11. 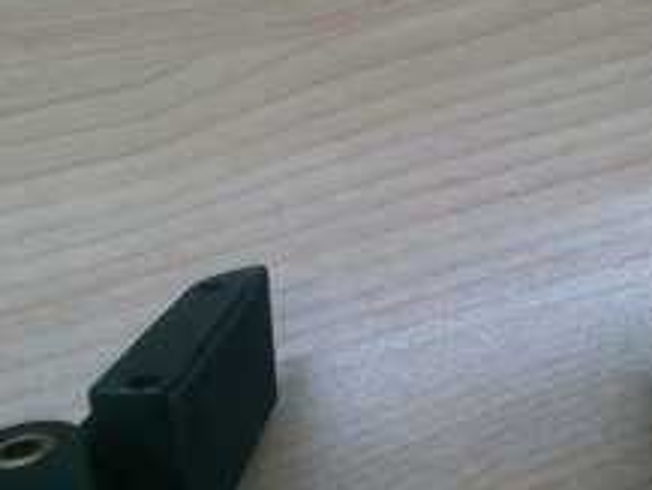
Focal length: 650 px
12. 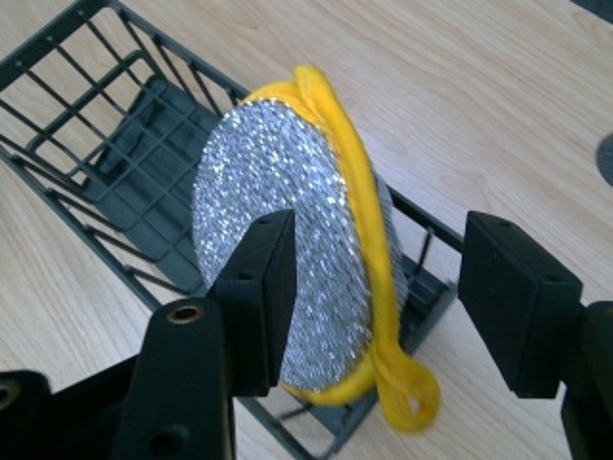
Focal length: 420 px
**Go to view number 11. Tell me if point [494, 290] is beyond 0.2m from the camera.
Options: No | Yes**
No

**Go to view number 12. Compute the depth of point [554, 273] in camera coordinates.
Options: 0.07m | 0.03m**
0.07m

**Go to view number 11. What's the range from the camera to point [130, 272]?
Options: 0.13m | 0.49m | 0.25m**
0.13m

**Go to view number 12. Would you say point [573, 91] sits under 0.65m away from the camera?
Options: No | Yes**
Yes

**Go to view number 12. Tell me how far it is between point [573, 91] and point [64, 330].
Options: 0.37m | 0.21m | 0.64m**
0.37m

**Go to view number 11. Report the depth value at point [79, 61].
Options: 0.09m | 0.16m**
0.16m

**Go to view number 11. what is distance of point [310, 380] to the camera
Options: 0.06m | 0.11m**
0.11m

